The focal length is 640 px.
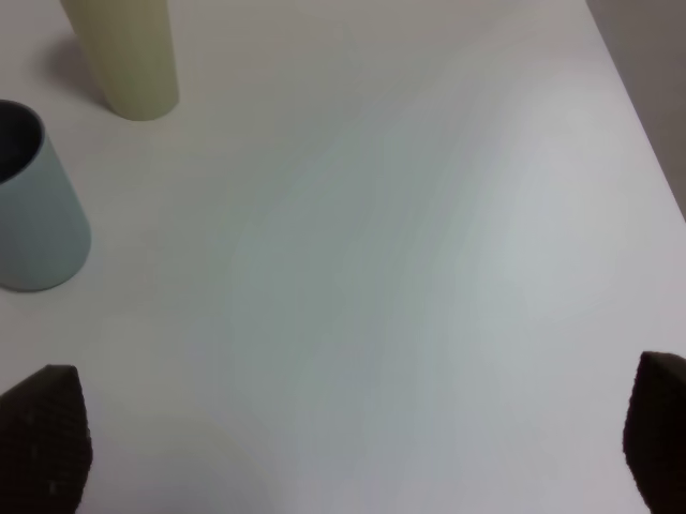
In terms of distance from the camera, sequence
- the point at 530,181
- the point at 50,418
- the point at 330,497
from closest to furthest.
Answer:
the point at 50,418
the point at 330,497
the point at 530,181

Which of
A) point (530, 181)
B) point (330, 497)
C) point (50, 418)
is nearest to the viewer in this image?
point (50, 418)

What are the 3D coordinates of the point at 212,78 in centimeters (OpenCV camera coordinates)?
(-9.3, -13.3, 47.2)

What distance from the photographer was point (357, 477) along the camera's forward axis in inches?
12.05

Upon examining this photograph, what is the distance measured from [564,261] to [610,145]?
11.8 centimetres

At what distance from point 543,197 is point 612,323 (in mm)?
96

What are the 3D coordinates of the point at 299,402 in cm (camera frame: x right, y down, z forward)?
(-2.1, 7.1, 32.6)

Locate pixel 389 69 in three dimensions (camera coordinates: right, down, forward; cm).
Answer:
(3.7, -14.5, 49.0)

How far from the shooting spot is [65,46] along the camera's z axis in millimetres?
488

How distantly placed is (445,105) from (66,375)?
0.402m

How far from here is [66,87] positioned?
1.507ft

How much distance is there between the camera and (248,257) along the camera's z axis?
379mm

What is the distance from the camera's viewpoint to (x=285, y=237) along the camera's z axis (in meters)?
0.389

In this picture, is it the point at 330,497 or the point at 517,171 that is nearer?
the point at 330,497

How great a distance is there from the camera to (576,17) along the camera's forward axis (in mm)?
547

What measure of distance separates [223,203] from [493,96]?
21.8 cm

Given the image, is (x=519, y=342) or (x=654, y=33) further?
(x=654, y=33)

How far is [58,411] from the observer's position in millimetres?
105

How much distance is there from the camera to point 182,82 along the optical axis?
1.531 feet

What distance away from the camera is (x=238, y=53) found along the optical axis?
0.491m

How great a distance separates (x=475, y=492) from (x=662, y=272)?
7.39 inches

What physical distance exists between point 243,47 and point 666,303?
0.344 metres
